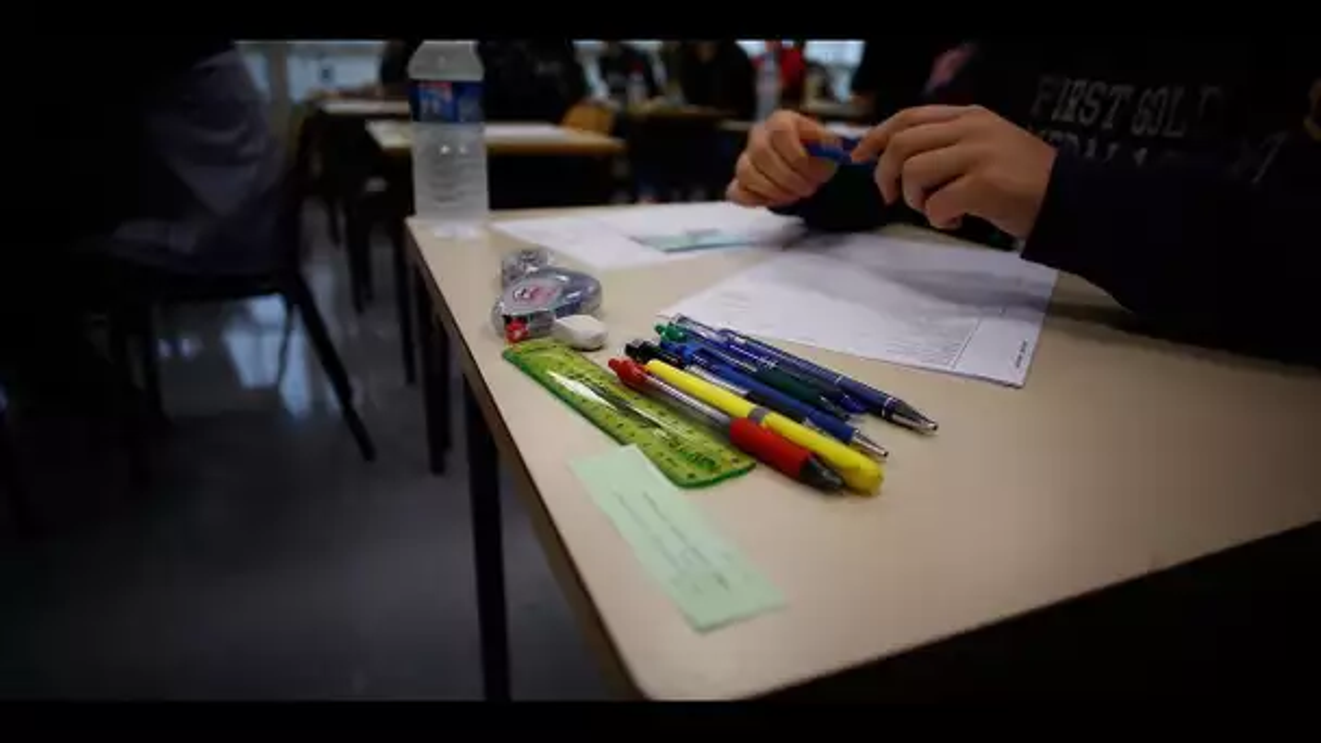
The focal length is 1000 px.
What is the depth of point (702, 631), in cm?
33.4
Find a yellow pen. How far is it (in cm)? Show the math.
Position in the image: (778, 424)
Opposite edges: (648, 361), (883, 479)
Apparent size = sqrt((883 - 648)^2 + (479 - 361)^2) = 263 px
Actual size ≈ 11.2 cm
Distance = focal length * actual size / apparent size = 1000 * 11.2 / 263 = 42.6 cm
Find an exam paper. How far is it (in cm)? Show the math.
Position in the image: (891, 305)
Opposite edges: (670, 309), (1043, 313)
Apparent size = sqrt((1043 - 670)^2 + (313 - 309)^2) = 373 px
Actual size ≈ 26.1 cm
Distance = focal length * actual size / apparent size = 1000 * 26.1 / 373 = 70.0 cm
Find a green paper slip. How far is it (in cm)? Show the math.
Position in the image: (674, 542)
Opposite edges: (592, 457), (750, 615)
Apparent size = sqrt((750 - 592)^2 + (615 - 457)^2) = 223 px
Actual size ≈ 8.5 cm
Distance = focal length * actual size / apparent size = 1000 * 8.5 / 223 = 38.1 cm
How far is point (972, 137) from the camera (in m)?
0.66
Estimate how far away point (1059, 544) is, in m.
0.39
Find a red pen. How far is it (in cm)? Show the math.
Position in the image: (737, 431)
Opposite edges: (611, 361), (841, 487)
Apparent size = sqrt((841 - 611)^2 + (487 - 361)^2) = 262 px
Actual size ≈ 11.4 cm
Distance = focal length * actual size / apparent size = 1000 * 11.4 / 262 = 43.5 cm
